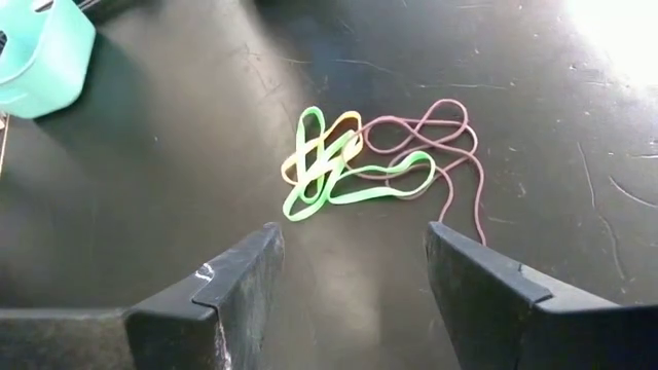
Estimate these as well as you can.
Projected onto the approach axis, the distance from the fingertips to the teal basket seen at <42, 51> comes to 27.2 centimetres.
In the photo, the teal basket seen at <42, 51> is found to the left of the gripper.
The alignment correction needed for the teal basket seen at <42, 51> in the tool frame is 30.5 centimetres left and 6.4 centimetres up.
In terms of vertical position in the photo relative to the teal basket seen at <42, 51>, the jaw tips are further down.
